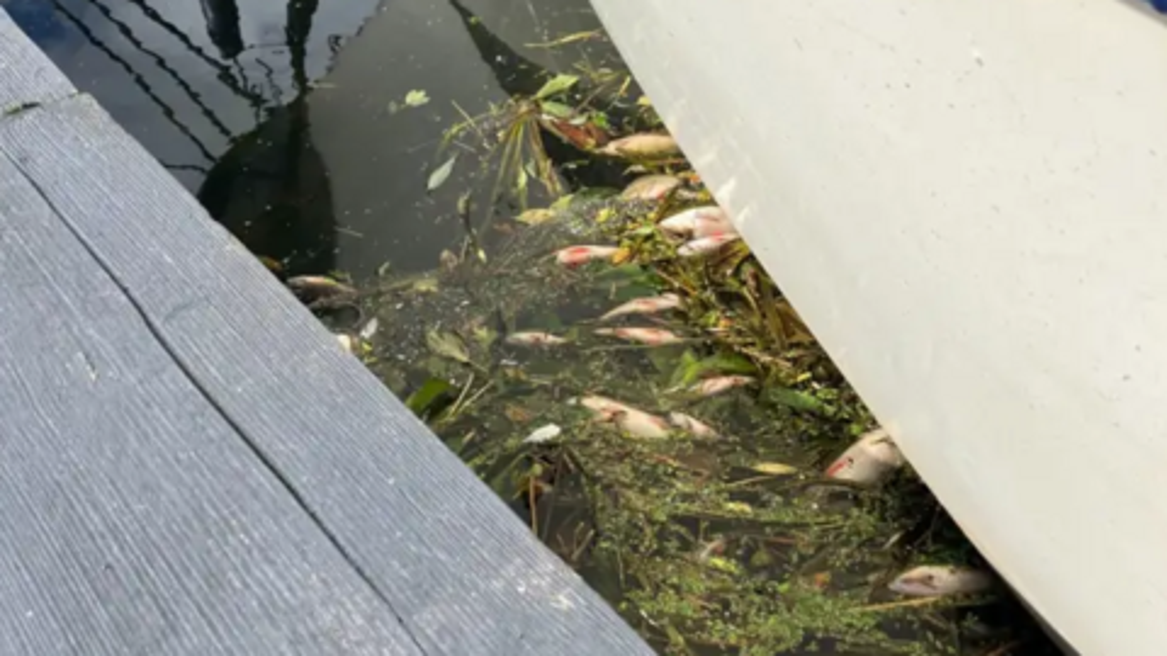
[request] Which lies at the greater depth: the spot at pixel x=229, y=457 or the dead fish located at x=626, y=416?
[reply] The dead fish located at x=626, y=416 is the more distant one.
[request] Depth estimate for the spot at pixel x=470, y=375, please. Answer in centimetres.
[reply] It's roughly 269.5 cm from the lens.
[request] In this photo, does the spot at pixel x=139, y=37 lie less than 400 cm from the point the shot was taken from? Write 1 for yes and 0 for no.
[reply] 1
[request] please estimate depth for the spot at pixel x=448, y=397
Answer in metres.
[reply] Estimated at 2.664 m.
